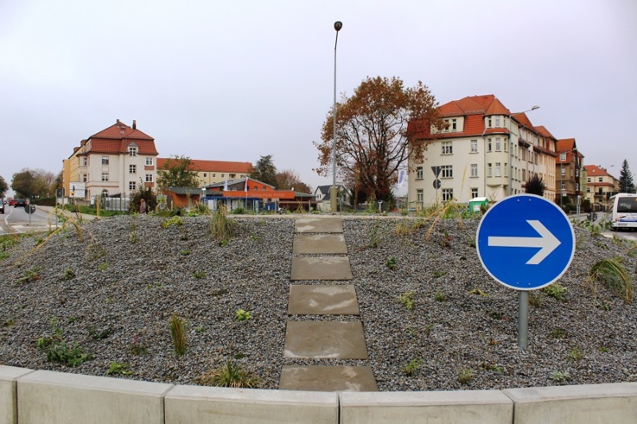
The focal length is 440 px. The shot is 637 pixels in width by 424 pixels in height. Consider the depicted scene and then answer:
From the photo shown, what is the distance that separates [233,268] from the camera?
555 centimetres

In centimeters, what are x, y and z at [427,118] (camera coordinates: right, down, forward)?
(1143, -973, 4612)

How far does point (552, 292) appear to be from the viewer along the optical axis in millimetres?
4961

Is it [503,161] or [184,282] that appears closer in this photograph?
[184,282]

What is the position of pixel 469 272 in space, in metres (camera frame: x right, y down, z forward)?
(1.87, 0.75, 5.47)

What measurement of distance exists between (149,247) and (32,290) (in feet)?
4.81

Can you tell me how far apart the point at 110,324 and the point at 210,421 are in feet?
6.84

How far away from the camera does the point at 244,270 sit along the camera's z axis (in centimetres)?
550

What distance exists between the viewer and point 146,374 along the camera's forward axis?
3549 mm

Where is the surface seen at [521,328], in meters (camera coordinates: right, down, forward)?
(1.76, 1.02, 3.83)

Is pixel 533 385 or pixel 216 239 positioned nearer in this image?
pixel 533 385

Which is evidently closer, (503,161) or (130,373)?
(130,373)

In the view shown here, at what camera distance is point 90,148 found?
7625 centimetres

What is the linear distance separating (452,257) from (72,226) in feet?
20.5

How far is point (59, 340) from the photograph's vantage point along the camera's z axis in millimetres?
4059

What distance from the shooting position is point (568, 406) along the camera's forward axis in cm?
283

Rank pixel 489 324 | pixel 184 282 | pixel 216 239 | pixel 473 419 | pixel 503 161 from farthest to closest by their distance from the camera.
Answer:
pixel 503 161 > pixel 216 239 > pixel 184 282 > pixel 489 324 > pixel 473 419

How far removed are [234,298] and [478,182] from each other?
53.5 meters

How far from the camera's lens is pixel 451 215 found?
752cm

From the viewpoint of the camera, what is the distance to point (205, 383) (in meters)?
3.36

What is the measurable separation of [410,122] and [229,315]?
4395cm

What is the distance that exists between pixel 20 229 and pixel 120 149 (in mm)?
57995

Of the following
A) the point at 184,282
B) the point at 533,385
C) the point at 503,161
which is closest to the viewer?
the point at 533,385
